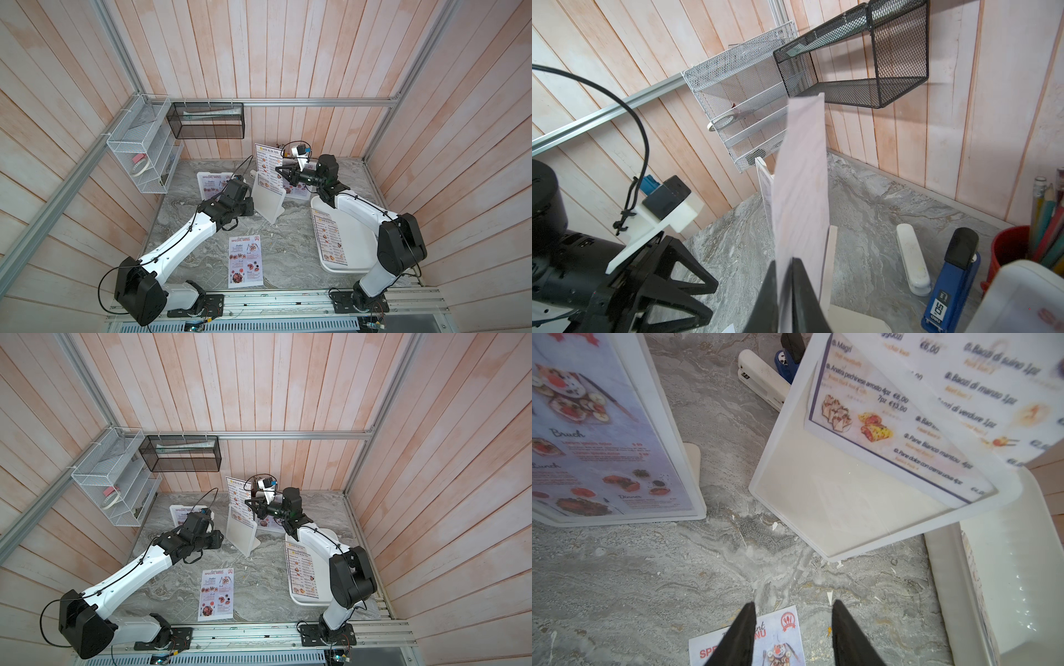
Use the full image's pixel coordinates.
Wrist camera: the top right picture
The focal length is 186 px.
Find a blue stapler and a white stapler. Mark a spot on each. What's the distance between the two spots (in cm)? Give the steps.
Blue stapler: at (949, 283), depth ≈ 26.2 cm
White stapler: at (911, 260), depth ≈ 30.9 cm
Offset across the image ≈ 2.3 cm
Depth offset = 30.9 - 26.2 = 4.7 cm
Distance = √(offset across the image² + depth offset²) = √(2.3² + 4.7²) = 5.2 cm
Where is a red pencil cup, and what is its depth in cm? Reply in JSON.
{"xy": [1006, 250], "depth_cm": 23.1}
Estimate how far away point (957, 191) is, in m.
0.406
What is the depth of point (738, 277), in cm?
46.5
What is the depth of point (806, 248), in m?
0.111
